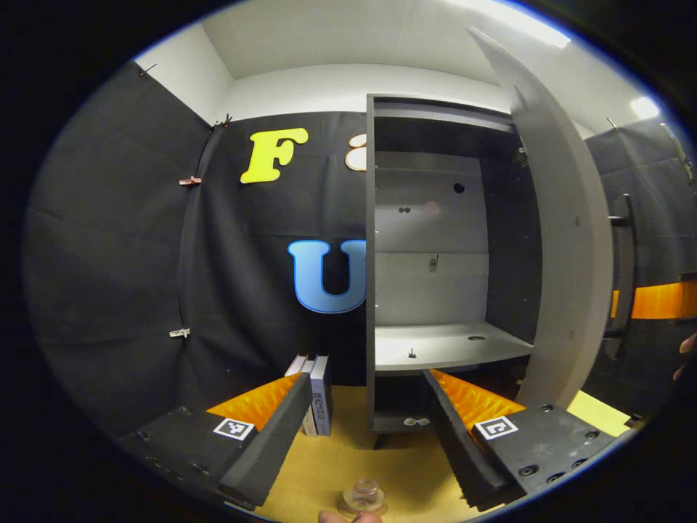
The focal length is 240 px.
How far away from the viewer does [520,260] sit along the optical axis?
17.84 inches

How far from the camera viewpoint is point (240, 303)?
84.3cm

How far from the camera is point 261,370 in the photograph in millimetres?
833

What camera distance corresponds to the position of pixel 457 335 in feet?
1.725

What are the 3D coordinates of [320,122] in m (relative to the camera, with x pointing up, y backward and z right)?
(0.719, -0.879, -0.139)

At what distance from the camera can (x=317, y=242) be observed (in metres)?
0.842

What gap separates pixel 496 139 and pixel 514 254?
0.352 m

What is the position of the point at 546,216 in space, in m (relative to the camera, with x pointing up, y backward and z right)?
(0.107, -0.335, 0.397)

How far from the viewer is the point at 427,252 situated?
0.659m

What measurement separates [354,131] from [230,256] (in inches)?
31.37

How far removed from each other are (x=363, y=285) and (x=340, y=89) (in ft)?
3.676

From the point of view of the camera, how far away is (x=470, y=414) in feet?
0.251

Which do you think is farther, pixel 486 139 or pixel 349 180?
pixel 349 180

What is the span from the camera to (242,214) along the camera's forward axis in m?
0.862

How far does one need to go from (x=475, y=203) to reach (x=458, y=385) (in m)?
0.709

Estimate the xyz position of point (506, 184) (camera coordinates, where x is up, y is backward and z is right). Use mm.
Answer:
(241, -495, 426)

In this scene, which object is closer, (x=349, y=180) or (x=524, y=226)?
(x=524, y=226)

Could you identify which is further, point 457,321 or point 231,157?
point 231,157

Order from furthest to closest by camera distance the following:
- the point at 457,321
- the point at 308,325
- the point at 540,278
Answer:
the point at 308,325 > the point at 457,321 > the point at 540,278

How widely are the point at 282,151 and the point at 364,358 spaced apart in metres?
1.017

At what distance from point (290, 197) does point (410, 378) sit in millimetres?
853

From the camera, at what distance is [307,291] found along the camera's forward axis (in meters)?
0.836

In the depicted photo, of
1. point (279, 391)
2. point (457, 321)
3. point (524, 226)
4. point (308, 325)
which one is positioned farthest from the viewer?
point (308, 325)
